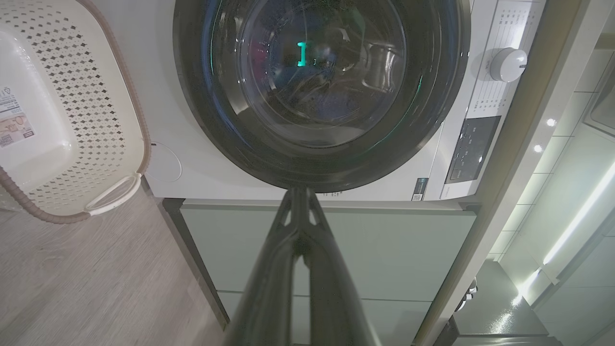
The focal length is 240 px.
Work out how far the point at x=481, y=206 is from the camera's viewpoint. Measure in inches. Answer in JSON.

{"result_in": 22.7}

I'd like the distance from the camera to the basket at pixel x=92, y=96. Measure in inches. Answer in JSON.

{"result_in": 16.2}

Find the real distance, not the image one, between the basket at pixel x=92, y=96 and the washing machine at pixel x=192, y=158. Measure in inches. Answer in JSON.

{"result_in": 8.4}

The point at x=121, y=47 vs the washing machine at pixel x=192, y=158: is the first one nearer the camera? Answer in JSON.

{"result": true}

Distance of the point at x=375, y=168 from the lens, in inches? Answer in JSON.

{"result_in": 18.8}

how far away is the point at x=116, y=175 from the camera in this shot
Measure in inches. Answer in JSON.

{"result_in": 16.4}

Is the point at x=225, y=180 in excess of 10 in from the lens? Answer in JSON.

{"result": true}

